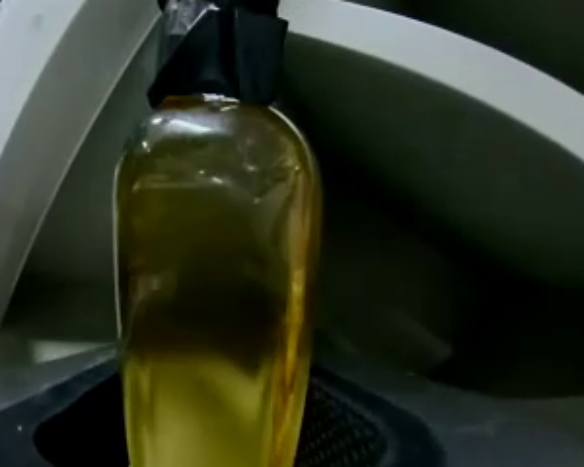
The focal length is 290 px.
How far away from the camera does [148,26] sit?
0.267ft

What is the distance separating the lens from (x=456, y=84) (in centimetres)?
8.4

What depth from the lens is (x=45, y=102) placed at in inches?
2.76

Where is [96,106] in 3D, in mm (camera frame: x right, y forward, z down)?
(-69, 84, -46)

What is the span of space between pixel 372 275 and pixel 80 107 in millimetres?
392

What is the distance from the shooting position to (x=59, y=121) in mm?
77

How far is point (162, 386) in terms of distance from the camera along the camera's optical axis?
5.8 centimetres

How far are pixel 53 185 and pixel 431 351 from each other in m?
0.441

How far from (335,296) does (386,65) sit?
14.12 inches

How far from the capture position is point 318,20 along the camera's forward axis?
99 mm

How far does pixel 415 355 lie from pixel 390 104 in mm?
363

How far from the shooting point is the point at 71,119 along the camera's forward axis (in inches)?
3.14

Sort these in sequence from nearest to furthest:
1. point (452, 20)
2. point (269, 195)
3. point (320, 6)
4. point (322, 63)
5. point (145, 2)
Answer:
point (269, 195) → point (145, 2) → point (320, 6) → point (322, 63) → point (452, 20)

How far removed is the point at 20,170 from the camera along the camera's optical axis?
0.245 ft

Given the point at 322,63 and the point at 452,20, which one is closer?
the point at 322,63

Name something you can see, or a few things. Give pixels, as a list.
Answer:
- curved grey shelf [501,174]

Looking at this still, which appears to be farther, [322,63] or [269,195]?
[322,63]

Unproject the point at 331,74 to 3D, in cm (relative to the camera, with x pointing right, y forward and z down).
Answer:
(2.1, 12.8, -7.3)
